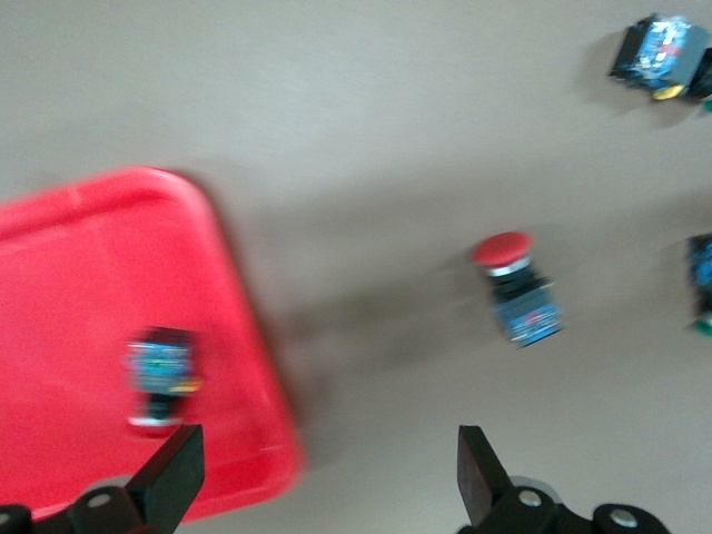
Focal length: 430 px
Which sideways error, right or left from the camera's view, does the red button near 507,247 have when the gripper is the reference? Right
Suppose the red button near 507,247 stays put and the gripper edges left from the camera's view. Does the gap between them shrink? No
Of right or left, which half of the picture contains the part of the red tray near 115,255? Left
